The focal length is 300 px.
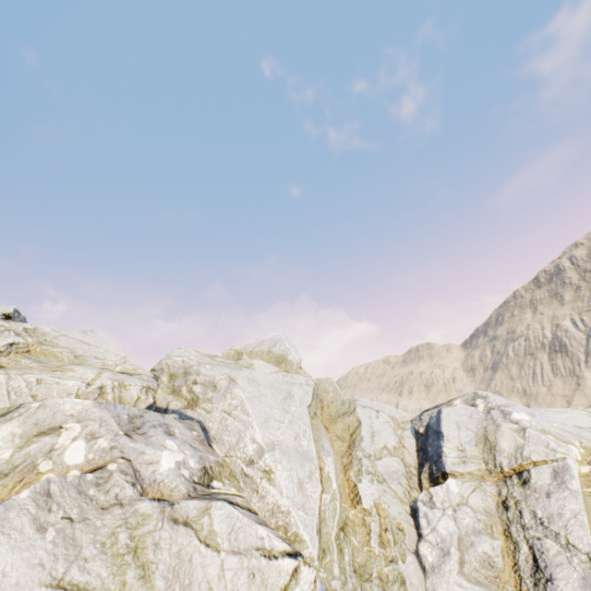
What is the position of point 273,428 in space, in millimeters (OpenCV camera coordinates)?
(-741, 4558, 10094)

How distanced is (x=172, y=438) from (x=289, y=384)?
5.36 meters

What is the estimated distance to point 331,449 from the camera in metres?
11.0

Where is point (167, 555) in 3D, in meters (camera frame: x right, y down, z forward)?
(-2.76, 5.62, 6.39)

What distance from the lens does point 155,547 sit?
253 inches

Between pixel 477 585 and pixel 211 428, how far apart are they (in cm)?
844

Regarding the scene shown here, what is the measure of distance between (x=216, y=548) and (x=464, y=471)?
27.5 feet

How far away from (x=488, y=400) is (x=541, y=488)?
14.4 ft

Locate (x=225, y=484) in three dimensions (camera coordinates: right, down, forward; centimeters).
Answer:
(-203, 551, 862)

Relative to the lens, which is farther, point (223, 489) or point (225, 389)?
point (225, 389)

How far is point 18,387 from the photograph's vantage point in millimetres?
9125

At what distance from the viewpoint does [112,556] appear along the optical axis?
6152 mm

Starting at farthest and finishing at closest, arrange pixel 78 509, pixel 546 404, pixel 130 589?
pixel 546 404 > pixel 78 509 > pixel 130 589

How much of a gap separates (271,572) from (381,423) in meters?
8.19

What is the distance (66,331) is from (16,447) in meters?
8.86

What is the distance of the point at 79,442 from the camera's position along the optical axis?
775 cm

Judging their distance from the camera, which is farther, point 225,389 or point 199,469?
point 225,389

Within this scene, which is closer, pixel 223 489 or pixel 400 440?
pixel 223 489

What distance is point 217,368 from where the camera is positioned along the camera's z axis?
12.4 meters

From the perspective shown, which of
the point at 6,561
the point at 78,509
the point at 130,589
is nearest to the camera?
the point at 6,561

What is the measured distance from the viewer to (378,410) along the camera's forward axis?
14.3 m

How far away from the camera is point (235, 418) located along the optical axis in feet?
33.4

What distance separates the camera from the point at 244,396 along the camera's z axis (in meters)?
10.9
